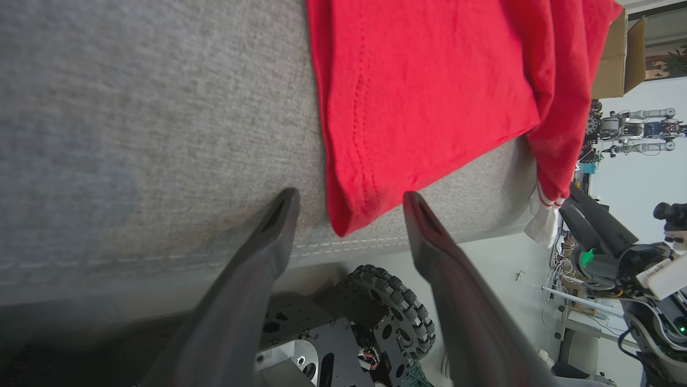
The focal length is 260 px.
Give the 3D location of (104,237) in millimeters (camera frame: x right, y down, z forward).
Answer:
(-53, 12, 56)

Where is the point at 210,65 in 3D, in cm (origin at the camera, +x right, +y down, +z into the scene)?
(-3.1, -2.8, 6.0)

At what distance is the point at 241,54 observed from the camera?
63 mm

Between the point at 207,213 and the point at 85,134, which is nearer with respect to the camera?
the point at 85,134

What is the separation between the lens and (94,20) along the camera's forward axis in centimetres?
4.5

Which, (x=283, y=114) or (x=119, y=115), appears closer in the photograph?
(x=119, y=115)

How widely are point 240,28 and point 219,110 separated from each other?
0.020 metres

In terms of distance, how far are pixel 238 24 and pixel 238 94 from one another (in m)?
0.016

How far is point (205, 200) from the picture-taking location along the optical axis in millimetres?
69

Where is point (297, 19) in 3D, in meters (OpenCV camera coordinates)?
(-0.013, -0.046, 0.072)

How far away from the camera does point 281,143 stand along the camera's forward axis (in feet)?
0.257

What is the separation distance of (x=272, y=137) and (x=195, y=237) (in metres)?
0.035

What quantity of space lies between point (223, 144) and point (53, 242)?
1.56 inches

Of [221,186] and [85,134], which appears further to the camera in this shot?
[221,186]

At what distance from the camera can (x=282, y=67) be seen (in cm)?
7.1

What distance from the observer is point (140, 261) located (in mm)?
63

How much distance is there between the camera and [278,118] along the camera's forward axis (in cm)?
7.5

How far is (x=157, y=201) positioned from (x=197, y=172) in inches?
0.44

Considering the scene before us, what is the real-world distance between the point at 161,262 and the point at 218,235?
15 millimetres

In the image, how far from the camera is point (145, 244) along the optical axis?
6.3 cm

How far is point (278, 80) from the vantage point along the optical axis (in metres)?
0.072
